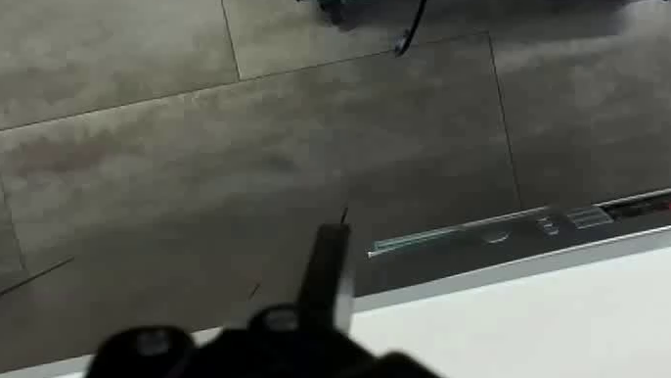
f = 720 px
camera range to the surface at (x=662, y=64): 1.32 metres.
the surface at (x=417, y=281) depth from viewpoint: 0.52 metres.
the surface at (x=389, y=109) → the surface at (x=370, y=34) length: 0.14 metres.
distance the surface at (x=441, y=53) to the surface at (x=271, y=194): 0.42 metres.
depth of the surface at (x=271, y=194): 1.38 metres.
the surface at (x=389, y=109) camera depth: 1.36 metres.
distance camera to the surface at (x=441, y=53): 1.34 metres.
